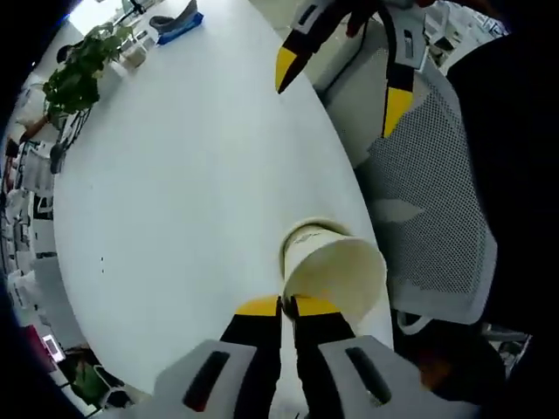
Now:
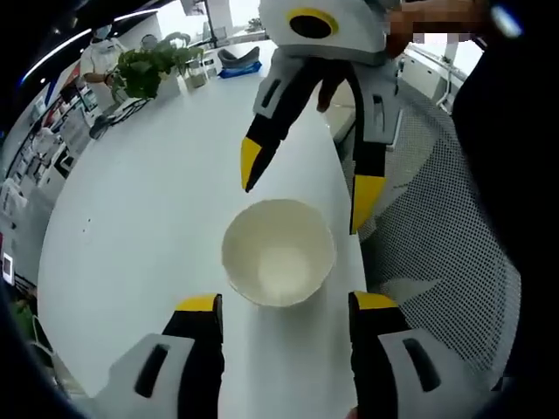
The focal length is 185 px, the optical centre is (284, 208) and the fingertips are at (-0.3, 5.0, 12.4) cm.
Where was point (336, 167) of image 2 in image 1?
[322, 111]
